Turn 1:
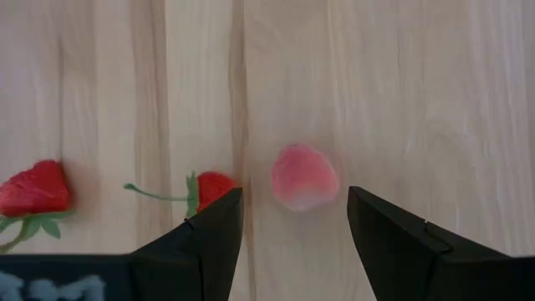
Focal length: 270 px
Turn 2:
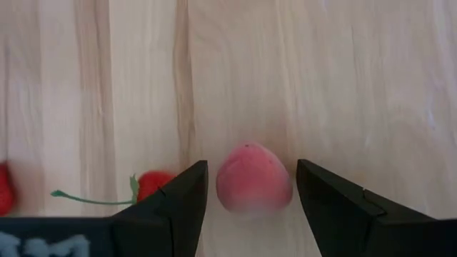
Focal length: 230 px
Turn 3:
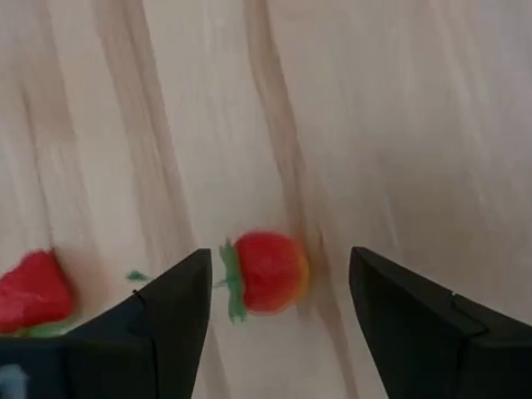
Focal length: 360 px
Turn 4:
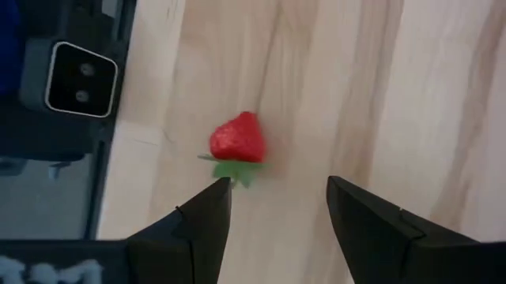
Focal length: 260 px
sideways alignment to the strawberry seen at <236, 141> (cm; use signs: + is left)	+2.1
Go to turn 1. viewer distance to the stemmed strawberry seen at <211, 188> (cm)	14.1
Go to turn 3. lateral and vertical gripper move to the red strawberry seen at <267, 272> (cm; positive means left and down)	(+0.4, +0.2)
